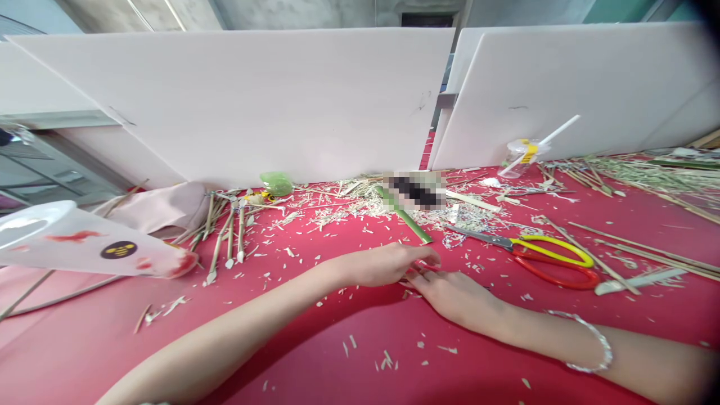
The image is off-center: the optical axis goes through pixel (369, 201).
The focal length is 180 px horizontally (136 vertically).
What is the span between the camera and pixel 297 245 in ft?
1.14

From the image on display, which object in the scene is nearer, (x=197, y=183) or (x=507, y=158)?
(x=197, y=183)

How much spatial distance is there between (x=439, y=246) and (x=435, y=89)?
1.411 ft

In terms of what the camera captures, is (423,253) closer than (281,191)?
Yes

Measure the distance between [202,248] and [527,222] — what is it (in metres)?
0.68

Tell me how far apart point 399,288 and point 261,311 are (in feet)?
0.59

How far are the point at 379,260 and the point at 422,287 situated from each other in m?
0.09

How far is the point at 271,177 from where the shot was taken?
47.3 cm

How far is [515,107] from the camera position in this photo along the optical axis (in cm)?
43.3

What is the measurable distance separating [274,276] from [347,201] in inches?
10.20

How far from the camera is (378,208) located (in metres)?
0.43

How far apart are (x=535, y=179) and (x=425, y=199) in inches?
14.84

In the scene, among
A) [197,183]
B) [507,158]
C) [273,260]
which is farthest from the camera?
[507,158]

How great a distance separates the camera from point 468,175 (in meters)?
0.57

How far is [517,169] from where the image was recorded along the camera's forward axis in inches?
21.40

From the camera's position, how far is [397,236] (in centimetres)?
35.6

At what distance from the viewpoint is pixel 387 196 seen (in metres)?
0.51

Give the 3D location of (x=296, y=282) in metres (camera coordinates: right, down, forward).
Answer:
(-0.080, 0.117, 0.193)

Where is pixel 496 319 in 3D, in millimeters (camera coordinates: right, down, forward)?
(143, 176, 198)

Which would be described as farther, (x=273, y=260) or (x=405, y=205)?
(x=405, y=205)

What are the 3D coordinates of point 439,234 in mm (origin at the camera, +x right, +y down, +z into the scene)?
(141, 88, 358)

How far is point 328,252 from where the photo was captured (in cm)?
32.9

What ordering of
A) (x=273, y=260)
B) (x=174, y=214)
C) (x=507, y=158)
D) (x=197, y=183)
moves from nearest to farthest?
(x=273, y=260) → (x=174, y=214) → (x=197, y=183) → (x=507, y=158)
